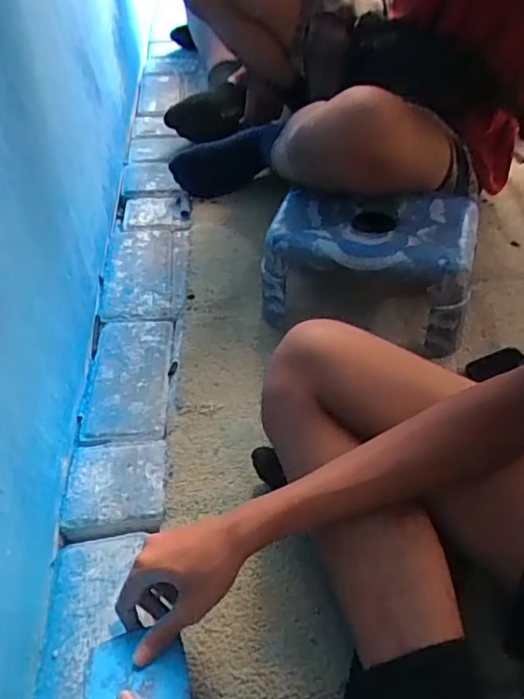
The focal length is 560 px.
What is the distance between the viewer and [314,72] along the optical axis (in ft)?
2.845

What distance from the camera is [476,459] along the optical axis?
46.5 centimetres

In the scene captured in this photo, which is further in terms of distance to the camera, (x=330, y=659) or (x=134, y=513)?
(x=134, y=513)

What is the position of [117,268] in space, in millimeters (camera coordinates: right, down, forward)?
(-233, -130, 904)

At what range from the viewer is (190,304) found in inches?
33.22

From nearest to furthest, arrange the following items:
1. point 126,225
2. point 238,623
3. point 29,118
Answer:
1. point 238,623
2. point 29,118
3. point 126,225

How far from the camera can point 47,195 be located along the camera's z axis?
70.2cm

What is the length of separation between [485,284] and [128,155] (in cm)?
75.0

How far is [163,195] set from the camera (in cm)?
104.7

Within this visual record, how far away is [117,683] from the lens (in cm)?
43.3

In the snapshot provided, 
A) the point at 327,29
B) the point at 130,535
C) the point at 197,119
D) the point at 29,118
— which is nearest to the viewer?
the point at 130,535

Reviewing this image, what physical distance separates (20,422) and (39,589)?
171 mm

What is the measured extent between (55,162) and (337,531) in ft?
1.999

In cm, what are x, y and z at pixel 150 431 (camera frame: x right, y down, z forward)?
(-13.9, 10.3, 69.9)

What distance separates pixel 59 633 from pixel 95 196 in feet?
2.174

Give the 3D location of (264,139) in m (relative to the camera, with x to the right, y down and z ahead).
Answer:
(0.004, -0.369, 0.981)

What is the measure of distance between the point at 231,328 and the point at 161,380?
12.6cm

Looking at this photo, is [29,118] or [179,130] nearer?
[29,118]

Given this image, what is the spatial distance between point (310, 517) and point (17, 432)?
309 millimetres

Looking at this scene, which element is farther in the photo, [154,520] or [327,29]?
[327,29]

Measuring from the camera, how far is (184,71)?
135.8 centimetres

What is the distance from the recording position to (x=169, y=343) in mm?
801

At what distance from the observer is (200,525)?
1.566ft
